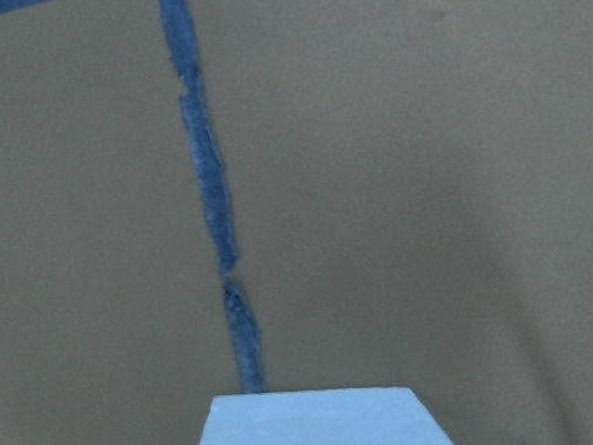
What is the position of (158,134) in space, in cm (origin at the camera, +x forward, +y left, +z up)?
(18.5, 4.5, 2.9)

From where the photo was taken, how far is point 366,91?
0.602ft

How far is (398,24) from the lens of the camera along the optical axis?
7.21 inches

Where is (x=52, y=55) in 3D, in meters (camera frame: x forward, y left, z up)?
(0.186, 0.081, 0.056)

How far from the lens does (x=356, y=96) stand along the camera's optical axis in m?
0.183

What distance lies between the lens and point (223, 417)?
16.1cm

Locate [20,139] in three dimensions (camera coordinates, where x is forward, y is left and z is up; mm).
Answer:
(186, 92, 27)

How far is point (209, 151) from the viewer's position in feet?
0.605

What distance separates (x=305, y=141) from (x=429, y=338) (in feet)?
0.240

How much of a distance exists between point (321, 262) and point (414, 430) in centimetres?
5.6

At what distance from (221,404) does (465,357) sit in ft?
0.250

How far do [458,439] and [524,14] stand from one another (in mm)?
134

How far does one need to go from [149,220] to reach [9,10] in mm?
86

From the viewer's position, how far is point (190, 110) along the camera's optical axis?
185 mm

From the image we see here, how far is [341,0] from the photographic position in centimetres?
18.4

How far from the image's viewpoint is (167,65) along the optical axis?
0.185 m

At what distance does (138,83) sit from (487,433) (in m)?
0.156

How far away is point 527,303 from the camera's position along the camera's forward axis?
0.597ft
